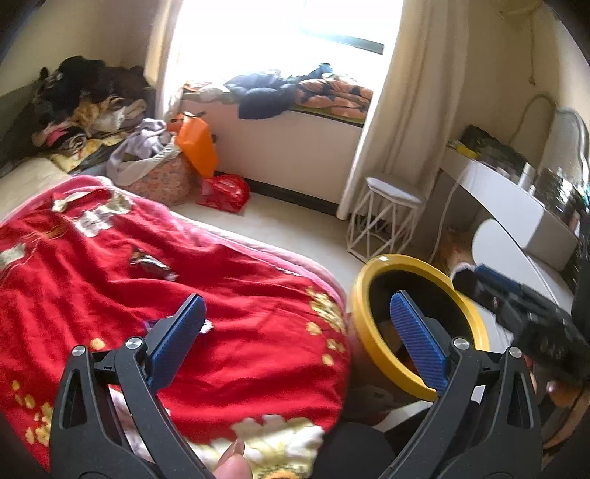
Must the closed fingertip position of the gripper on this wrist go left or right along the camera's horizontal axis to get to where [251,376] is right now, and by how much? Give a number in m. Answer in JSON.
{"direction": "left", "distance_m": 0.042}

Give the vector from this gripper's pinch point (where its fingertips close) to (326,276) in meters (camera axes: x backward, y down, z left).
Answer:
(-0.249, 0.036, -0.054)

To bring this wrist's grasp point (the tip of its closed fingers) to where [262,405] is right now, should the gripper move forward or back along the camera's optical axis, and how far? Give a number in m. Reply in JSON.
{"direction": "forward", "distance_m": 0.040}

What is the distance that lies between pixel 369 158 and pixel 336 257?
0.566m

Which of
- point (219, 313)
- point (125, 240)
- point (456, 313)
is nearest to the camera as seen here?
point (219, 313)

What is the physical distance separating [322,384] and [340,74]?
5.109 feet

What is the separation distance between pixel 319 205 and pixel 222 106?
99.7cm

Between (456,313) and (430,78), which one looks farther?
(430,78)

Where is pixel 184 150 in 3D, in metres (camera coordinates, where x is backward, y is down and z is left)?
(-1.203, -0.513, 0.671)

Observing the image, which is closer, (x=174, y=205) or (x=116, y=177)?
(x=116, y=177)

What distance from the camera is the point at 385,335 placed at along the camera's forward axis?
407 mm

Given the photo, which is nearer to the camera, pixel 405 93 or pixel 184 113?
pixel 405 93

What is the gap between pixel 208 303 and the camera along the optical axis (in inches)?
10.10

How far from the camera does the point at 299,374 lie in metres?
0.209

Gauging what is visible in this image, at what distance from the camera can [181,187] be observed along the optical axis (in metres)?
1.313

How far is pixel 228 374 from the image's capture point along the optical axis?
0.188 metres

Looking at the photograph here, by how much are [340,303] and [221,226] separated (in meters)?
1.046

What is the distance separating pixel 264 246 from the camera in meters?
0.397

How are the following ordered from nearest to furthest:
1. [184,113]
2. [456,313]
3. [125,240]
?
[125,240] < [456,313] < [184,113]

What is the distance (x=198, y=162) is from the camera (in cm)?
131.9

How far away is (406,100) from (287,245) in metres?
1.062

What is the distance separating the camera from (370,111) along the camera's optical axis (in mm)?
988

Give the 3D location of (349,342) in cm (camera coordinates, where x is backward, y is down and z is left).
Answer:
(-29.2, 15.4, -7.8)

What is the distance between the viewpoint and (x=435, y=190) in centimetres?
118.2

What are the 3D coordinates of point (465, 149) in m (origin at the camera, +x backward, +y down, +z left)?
(-0.896, -0.459, -0.911)

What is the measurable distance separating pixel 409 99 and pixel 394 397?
1307mm

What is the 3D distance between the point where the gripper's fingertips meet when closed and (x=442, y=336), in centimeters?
8.5
